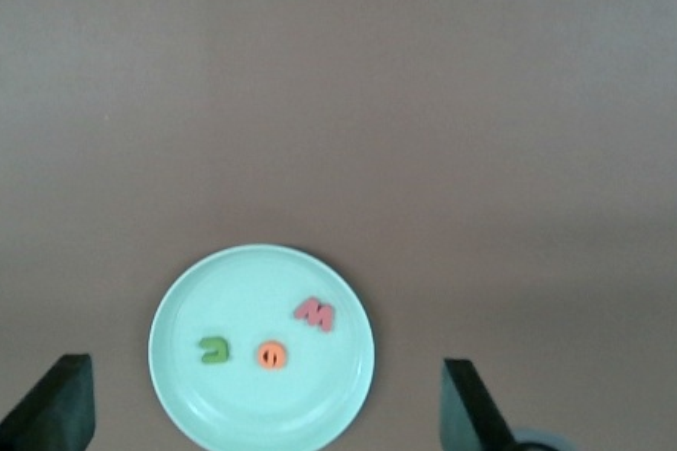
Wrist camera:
The end effector points straight at the green plate at x=262, y=424 after shifting 3.0 cm left and 22.6 cm down.
The along-axis distance from the fingertips to the green plate at x=262, y=424 works out to 35.0 cm.
